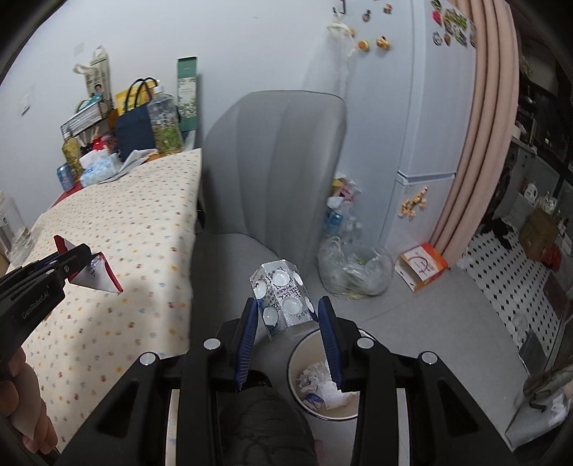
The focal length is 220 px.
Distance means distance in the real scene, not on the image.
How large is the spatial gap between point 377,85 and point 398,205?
0.528m

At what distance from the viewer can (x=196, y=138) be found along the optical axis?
0.918 metres

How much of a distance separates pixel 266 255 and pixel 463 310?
1.142 metres

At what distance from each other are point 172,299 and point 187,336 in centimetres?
4.6

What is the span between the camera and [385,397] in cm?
4.8

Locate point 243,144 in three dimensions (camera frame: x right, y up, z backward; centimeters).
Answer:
(-12.5, 29.7, -58.9)

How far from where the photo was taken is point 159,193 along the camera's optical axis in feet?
1.276

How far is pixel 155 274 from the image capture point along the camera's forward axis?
237mm

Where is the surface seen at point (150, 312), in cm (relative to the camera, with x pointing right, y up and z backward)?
(-14.6, -7.2, -19.8)

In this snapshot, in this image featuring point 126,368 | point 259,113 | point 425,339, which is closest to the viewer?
point 126,368

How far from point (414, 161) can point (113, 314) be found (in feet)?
3.159

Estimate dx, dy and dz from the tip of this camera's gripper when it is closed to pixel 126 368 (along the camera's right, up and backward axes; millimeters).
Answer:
(-157, -83, -19)

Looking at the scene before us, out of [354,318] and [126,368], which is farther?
[354,318]

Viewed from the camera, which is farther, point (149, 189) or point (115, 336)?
point (149, 189)

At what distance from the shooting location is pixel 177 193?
1.261ft

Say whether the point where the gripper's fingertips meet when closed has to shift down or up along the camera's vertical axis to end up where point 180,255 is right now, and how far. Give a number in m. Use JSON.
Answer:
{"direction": "up", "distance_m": 0.023}

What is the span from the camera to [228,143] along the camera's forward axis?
1.957 ft

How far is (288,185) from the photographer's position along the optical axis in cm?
51.9

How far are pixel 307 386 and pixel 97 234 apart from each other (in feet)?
2.133

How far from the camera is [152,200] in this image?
0.369m

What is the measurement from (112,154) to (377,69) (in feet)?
3.394

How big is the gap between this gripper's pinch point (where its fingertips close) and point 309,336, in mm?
415

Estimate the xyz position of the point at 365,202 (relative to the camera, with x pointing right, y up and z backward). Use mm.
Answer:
(405, 223, -1060)

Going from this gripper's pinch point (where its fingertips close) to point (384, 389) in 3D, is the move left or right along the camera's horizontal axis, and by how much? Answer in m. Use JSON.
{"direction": "right", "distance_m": 0.029}

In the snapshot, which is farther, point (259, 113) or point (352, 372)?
point (259, 113)

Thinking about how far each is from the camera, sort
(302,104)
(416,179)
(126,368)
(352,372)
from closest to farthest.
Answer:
1. (352,372)
2. (126,368)
3. (302,104)
4. (416,179)

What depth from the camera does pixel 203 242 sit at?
708mm
